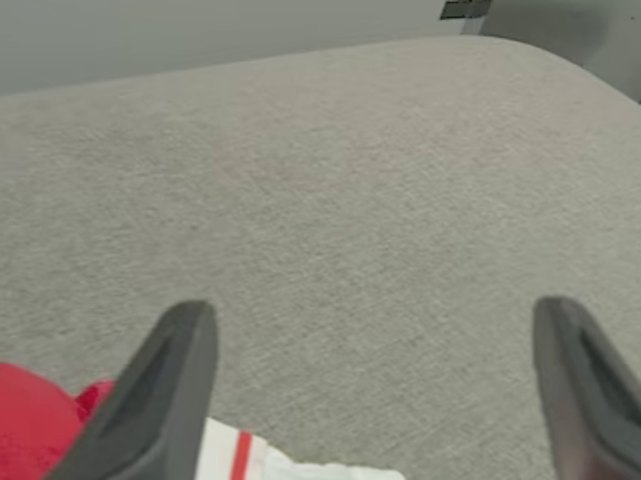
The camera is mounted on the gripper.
Operator: Determine whether the surface at (72, 240) is located at a distance greater than 20 centimeters from the camera. Format: JSON
Robot: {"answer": true}
Operator: Determine whether the surface at (0, 259) is located at a distance greater than 10 centimeters from the camera. Format: JSON
Robot: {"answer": true}
Operator: Determine whether the surface at (449, 201) is located at a distance greater than 20 centimeters from the camera. Format: JSON
Robot: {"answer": true}
Operator: Determine whether the surface at (633, 328) is located at a distance greater than 80 centimeters from the camera. Format: JSON
Robot: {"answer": false}
Operator: Determine whether the surface at (17, 429) is located at a distance greater than 29 centimeters from the camera. Format: JSON
Robot: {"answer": false}
Operator: Determine whether the surface at (179, 171) is located at a distance greater than 16 centimeters from the camera. Format: JSON
Robot: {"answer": true}
